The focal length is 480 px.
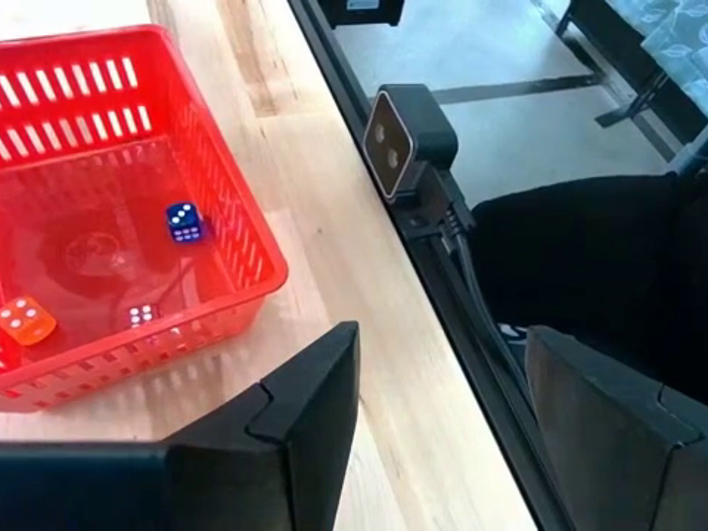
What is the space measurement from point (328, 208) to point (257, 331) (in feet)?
0.263

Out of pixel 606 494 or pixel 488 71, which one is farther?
pixel 488 71

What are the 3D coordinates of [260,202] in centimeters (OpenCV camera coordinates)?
(-4.9, -3.3, 26.1)

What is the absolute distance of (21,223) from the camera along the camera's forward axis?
23.3 cm

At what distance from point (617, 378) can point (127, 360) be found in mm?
164

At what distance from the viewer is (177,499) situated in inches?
1.51

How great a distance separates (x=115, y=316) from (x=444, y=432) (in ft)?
0.498

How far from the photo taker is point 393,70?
1.712m

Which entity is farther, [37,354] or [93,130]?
[93,130]

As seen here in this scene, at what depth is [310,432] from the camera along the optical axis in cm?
6.9

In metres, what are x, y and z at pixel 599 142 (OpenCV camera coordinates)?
(0.903, -0.453, 1.673)

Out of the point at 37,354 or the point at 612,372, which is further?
the point at 37,354

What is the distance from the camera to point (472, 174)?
4.876 feet

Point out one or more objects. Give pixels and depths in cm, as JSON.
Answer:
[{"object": "orange die", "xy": [22, 320], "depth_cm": 19.8}, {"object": "blue die", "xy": [185, 221], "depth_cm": 23.1}]

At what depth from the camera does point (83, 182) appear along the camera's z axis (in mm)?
250

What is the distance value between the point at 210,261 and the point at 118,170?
73 mm

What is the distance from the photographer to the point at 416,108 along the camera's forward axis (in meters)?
0.236

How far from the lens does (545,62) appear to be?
1896mm
